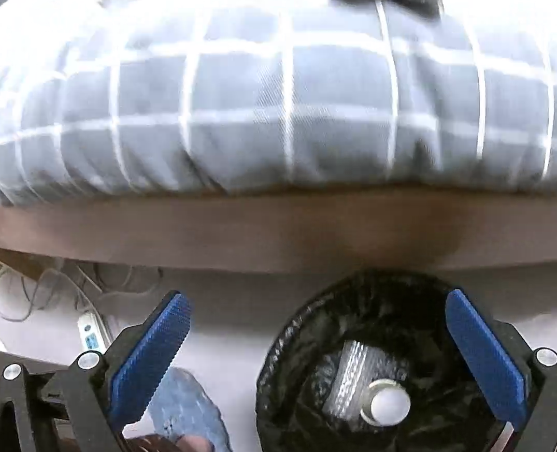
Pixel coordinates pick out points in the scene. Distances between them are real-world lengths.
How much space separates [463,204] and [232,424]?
54.0 cm

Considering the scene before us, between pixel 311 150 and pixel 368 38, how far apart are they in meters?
0.062

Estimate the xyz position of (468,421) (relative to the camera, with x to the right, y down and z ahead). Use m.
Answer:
(0.220, 0.245, 0.283)

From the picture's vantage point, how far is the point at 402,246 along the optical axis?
0.274m

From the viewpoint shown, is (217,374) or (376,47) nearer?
(376,47)

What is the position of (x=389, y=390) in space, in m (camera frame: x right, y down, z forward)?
(0.173, 0.274, 0.450)

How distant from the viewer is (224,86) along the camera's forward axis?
0.135 m

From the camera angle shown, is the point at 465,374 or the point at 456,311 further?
the point at 465,374

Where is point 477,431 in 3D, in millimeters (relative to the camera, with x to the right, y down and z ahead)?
(218, 244, 257)

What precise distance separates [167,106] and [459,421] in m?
0.441

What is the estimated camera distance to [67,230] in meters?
0.304

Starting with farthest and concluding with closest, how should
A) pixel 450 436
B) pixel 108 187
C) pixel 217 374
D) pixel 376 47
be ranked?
pixel 217 374 → pixel 450 436 → pixel 108 187 → pixel 376 47

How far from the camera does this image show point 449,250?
0.279m

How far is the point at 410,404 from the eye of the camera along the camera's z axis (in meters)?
0.426

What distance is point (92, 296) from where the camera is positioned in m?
0.634

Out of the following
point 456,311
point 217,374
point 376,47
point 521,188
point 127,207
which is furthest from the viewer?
point 217,374

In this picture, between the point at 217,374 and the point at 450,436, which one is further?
the point at 217,374

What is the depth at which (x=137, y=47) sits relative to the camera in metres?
0.140

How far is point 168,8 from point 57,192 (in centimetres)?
14.2

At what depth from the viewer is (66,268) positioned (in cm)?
66.7

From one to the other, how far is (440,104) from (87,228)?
0.323m

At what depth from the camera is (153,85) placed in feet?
0.459

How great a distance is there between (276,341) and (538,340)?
0.578 m
